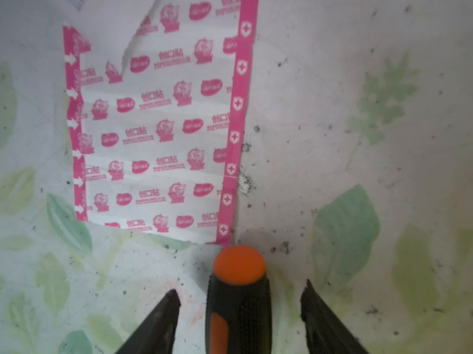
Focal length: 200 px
(1) If I'm looking into the lens and want the pink patterned packet at pixel [156, 118] moved next to the screwdriver at pixel [239, 305], do I move it to my right or left? Format: JSON
Solution: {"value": "left"}
(2) If a tracker's offset is estimated x minus true x (rightward positive), and it put the estimate on the pink patterned packet at pixel [156, 118] when the truth was the screwdriver at pixel [239, 305], is the offset negative or positive? Format: JSON
Solution: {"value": "negative"}
